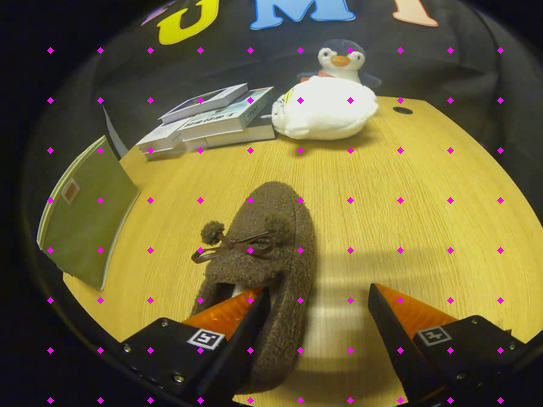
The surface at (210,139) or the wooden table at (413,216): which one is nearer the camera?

The wooden table at (413,216)

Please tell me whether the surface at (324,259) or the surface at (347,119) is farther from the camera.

The surface at (347,119)

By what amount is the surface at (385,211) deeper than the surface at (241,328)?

Roughly 0.109m

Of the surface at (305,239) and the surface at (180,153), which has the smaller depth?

The surface at (305,239)

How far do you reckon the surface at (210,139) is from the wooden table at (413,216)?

Roughly 0.396m

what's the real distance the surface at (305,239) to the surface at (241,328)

Roughly 0.098m

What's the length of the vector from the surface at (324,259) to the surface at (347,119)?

Roughly 0.235m

